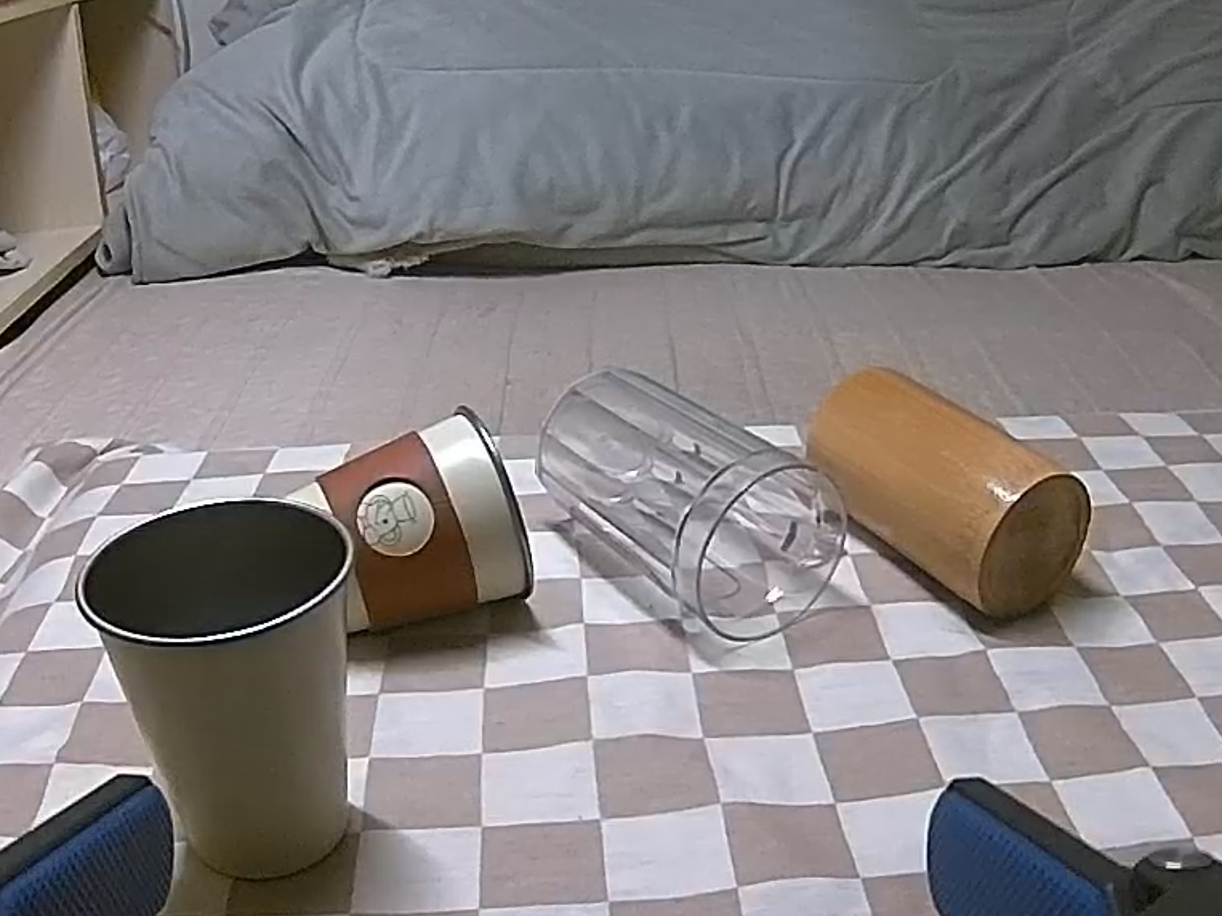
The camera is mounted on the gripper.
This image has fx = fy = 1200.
The estimated width of the wooden cup at x=966, y=502 is 6.9 cm.
Between the grey duvet at x=636, y=76 and the wooden cup at x=966, y=502, the nearer to the camera turns out to be the wooden cup.
